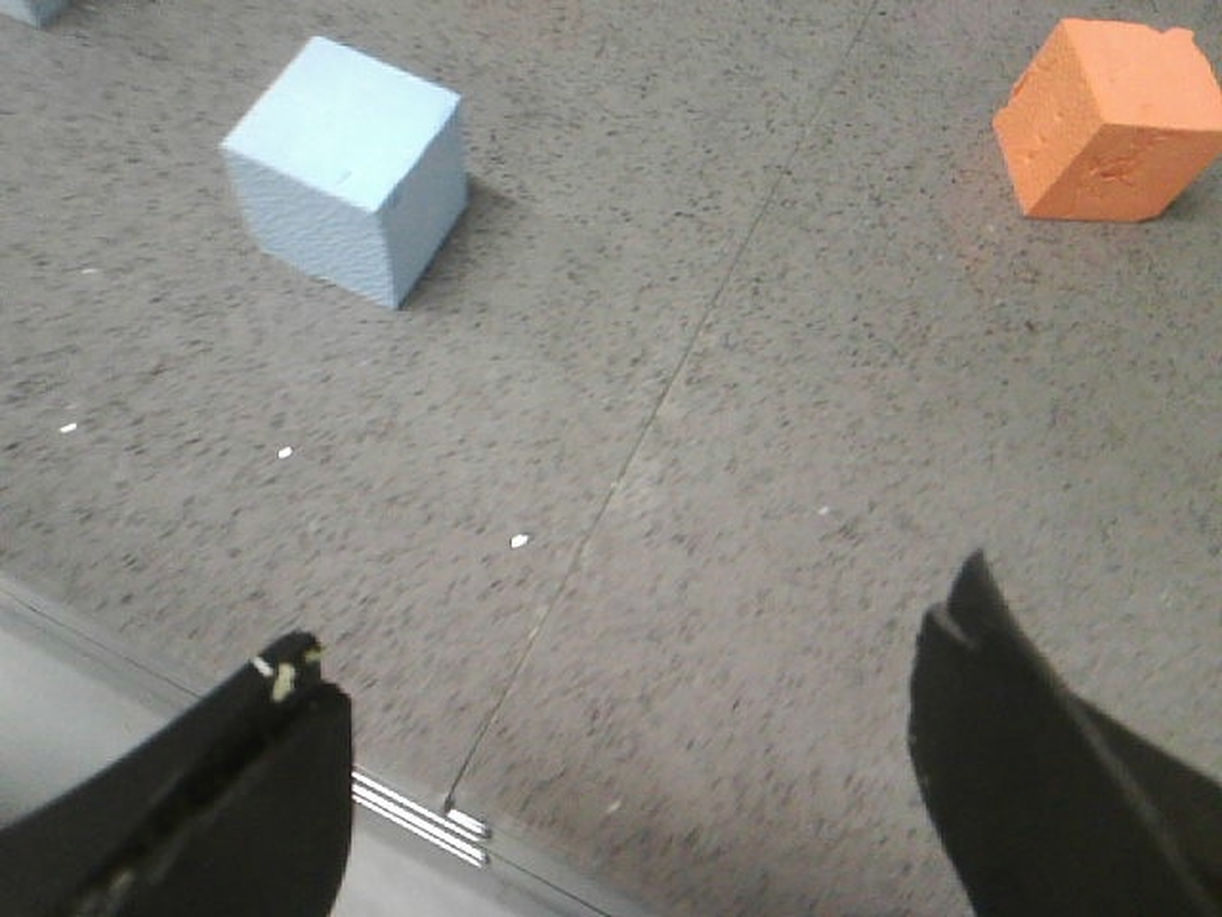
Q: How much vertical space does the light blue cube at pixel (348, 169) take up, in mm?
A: around 62 millimetres
